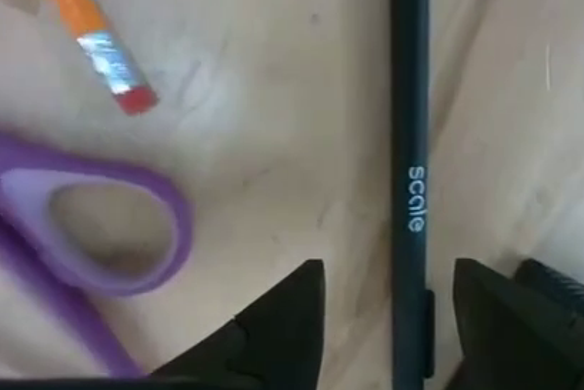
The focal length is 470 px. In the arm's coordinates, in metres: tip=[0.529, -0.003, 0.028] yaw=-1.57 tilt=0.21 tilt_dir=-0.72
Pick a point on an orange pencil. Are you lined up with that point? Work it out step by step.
Orange pencil: at (87, 26)
Spot straight below the gripper: (376, 251)
Error right in the picture ≈ -0.071 m
Error up in the picture ≈ 0.060 m
Picture right, in the arm's axes = (cos(yaw), sin(yaw)) = (cos(-1.57), sin(-1.57)) = (0.001, -1.000)
Picture up, in the arm's axes = (-sin(yaw), cos(yaw)) = (1.000, 0.001)
Move = error right * picture right + error up * picture up = -0.071 * (0.001, -1.000) + 0.060 * (1.000, 0.001) = (0.060, 0.071) m
Target = tip + move = (0.529, -0.003) + (0.060, 0.071) = (0.589, 0.068) m
Length of the move = sqrt(0.060^2 + 0.071^2) = 0.093 m
Lined up (within 0.02 m)? 0.093 >= 0.02, so no
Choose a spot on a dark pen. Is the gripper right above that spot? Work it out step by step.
Dark pen: at (410, 185)
Spot straight below the gripper: (376, 251)
Error right in the picture ≈ 0.007 m
Error up in the picture ≈ 0.021 m
Picture right, in the arm's axes = (cos(yaw), sin(yaw)) = (cos(-1.57), sin(-1.57)) = (0.001, -1.000)
Picture up, in the arm's axes = (-sin(yaw), cos(yaw)) = (1.000, 0.001)
Move = error right * picture right + error up * picture up = 0.007 * (0.001, -1.000) + 0.021 * (1.000, 0.001) = (0.021, -0.007) m
Target = tip + move = (0.529, -0.003) + (0.021, -0.007) = (0.550, -0.010) m
Length of the move = sqrt(0.021^2 + (-0.007)^2) = 0.022 m
Lined up (within 0.02 m)? 0.022 >= 0.02, so no
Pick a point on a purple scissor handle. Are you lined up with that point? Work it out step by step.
Purple scissor handle: at (36, 242)
Spot straight below the gripper: (376, 251)
Error right in the picture ≈ -0.089 m
Error up in the picture ≈ 0.008 m
Picture right, in the arm's axes = (cos(yaw), sin(yaw)) = (cos(-1.57), sin(-1.57)) = (0.001, -1.000)
Picture up, in the arm's axes = (-sin(yaw), cos(yaw)) = (1.000, 0.001)
Move = error right * picture right + error up * picture up = -0.089 * (0.001, -1.000) + 0.008 * (1.000, 0.001) = (0.008, 0.089) m
Target = tip + move = (0.529, -0.003) + (0.008, 0.089) = (0.537, 0.086) m
Length of the move = sqrt(0.008^2 + 0.089^2) = 0.089 m
Lined up (within 0.02 m)? 0.089 >= 0.02, so no
